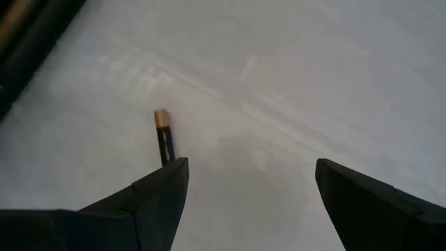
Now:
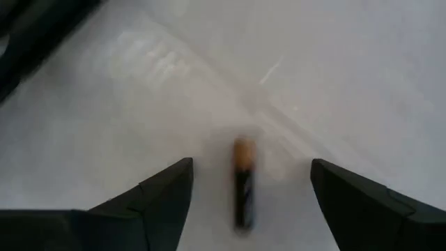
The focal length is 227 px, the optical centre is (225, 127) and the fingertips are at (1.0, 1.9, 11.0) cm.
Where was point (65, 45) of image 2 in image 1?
[39, 76]
